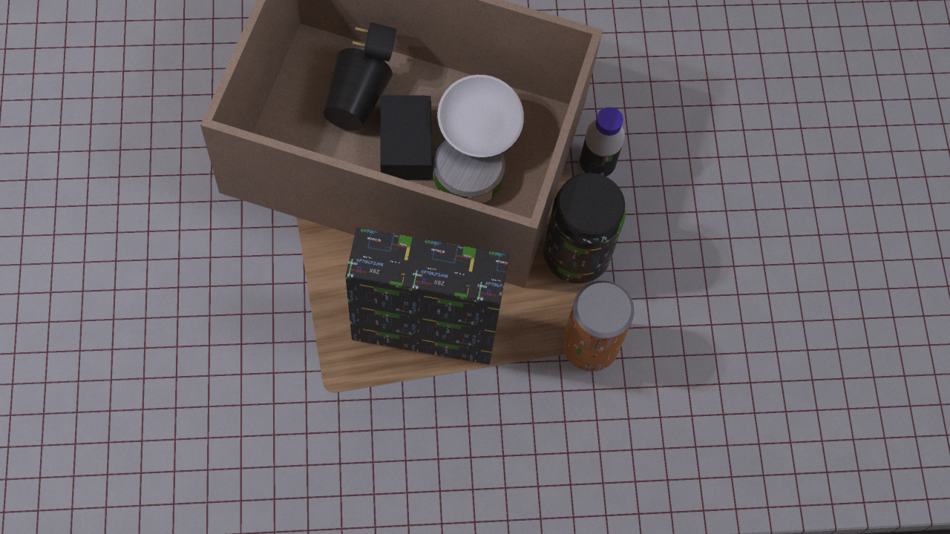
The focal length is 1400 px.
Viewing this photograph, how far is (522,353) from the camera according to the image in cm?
161.1

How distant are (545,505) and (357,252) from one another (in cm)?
35.7

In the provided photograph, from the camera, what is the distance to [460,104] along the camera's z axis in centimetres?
167.4

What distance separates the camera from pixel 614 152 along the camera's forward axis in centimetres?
162.9

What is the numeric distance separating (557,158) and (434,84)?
28.1 centimetres

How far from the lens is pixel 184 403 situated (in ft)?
5.151

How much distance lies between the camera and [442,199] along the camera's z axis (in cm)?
149.3

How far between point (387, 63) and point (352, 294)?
1.293 feet

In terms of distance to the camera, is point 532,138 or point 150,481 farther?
point 532,138

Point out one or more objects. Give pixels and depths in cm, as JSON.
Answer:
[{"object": "can", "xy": [467, 173], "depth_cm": 165.3}, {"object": "bowl", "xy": [480, 116], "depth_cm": 167.4}]

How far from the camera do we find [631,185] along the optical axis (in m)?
1.701

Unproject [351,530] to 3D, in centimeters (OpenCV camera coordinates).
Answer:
(-13.4, 28.6, 152.4)

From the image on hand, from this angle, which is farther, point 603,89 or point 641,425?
point 603,89

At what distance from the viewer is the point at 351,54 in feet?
5.482

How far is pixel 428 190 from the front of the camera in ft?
4.910

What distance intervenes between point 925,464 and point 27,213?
1.074 metres

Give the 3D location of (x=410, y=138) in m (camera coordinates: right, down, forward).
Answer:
(-0.077, -0.152, 1.661)
